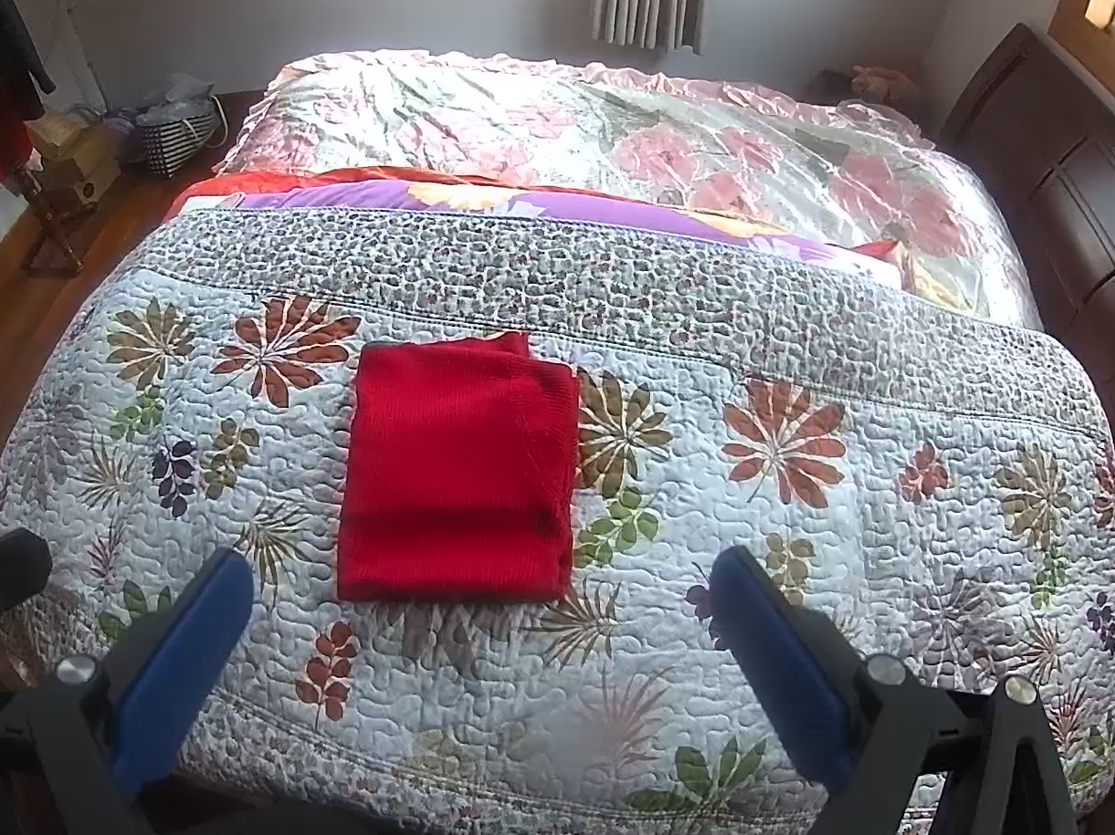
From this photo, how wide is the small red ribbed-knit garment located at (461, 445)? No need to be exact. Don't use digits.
two hundred twenty-seven millimetres

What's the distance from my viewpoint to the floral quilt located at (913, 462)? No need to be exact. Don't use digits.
five hundred seventeen millimetres

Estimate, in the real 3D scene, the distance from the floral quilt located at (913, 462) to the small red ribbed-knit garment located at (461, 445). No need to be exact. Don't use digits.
five hundred thirty-two millimetres

